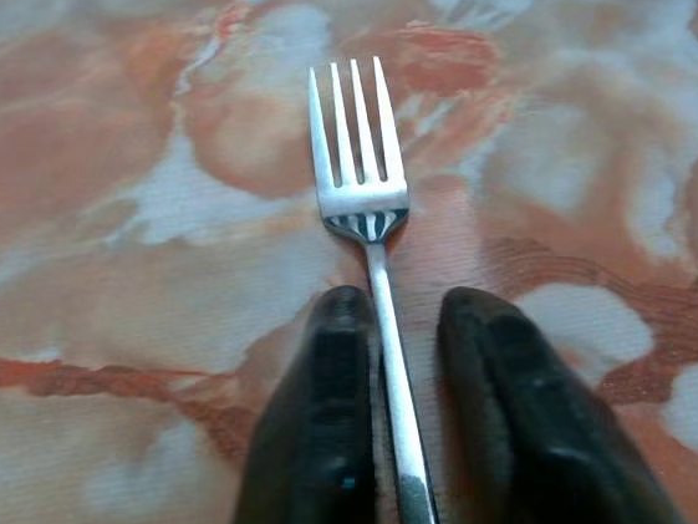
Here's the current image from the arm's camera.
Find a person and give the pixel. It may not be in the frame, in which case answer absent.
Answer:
absent
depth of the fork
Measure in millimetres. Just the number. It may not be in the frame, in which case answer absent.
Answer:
126
